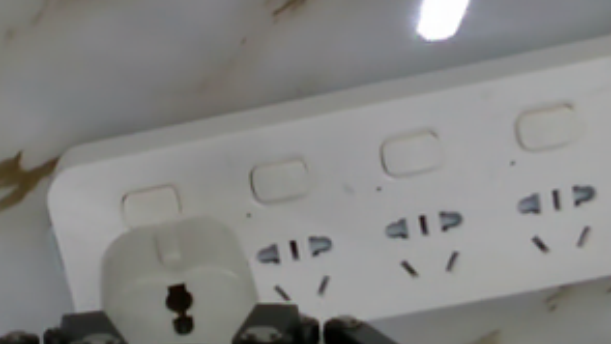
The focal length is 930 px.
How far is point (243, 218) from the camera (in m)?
0.302
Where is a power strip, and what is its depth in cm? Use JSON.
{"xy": [498, 179], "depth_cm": 29.7}
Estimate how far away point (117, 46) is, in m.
0.317
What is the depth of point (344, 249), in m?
0.305
